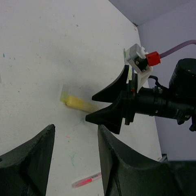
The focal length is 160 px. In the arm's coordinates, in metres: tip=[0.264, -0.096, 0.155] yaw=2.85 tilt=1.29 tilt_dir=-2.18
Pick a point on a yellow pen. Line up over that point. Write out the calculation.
Yellow pen: pixel (78, 104)
Where the gripper would land: (7, 134)
Error right in the picture ≈ 0.140 m
Error up in the picture ≈ 0.076 m
Picture right, in the arm's axes = (cos(yaw), sin(yaw)) = (cos(2.85), sin(2.85)) = (-0.958, 0.287)
Picture up, in the arm's axes = (-sin(yaw), cos(yaw)) = (-0.287, -0.958)
Move = error right · picture right + error up · picture up = 0.140 · (-0.958, 0.287) + 0.076 · (-0.287, -0.958) = (-0.156, -0.033) m
Goal = tip + move = (0.264, -0.096) + (-0.156, -0.033) = (0.108, -0.129) m
Length of the move = √((-0.156)² + (-0.033)²) = 0.159 m
Lined up to begin with (within 0.02 m)? 0.159 ≥ 0.02, so no
